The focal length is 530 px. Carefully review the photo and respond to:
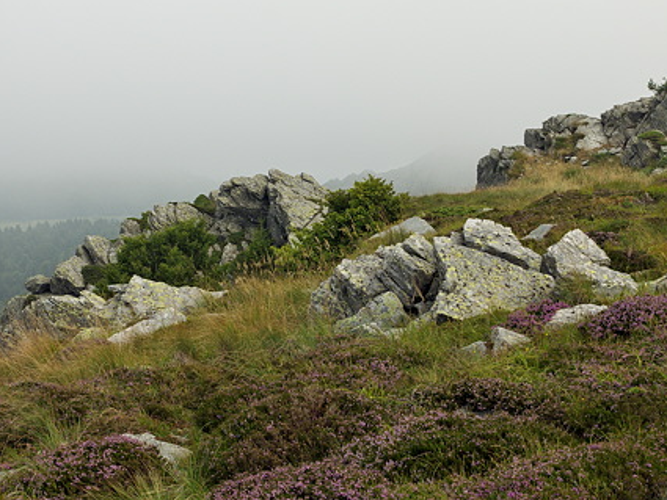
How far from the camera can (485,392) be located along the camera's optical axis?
21.2 ft

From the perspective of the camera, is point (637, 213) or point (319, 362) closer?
point (319, 362)

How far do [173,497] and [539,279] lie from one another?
863 cm

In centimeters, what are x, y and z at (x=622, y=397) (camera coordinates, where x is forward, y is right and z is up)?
(589, 310, -159)

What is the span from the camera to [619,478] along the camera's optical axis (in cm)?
441

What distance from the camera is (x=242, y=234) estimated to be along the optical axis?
2028 inches

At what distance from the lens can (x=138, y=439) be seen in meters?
6.27

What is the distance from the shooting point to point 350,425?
6026mm

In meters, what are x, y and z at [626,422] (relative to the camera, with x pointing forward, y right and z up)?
(5.55, 2.96, -1.75)

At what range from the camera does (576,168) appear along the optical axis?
3636cm

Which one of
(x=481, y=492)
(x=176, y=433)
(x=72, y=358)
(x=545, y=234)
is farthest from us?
(x=545, y=234)

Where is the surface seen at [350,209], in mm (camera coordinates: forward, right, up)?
(23320, 725, 1789)

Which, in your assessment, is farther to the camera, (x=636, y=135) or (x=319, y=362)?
(x=636, y=135)

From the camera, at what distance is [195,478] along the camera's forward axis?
5571 mm

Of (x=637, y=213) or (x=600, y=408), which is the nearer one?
(x=600, y=408)

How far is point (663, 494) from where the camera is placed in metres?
4.24

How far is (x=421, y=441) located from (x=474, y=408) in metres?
1.30

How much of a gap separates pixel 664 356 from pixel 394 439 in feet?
13.3

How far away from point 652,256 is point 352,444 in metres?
9.83

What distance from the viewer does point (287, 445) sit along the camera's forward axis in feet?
18.6

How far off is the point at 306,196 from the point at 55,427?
44.1m

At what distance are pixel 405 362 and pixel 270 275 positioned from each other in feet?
30.6

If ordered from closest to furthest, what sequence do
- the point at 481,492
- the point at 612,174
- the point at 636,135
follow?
1. the point at 481,492
2. the point at 612,174
3. the point at 636,135
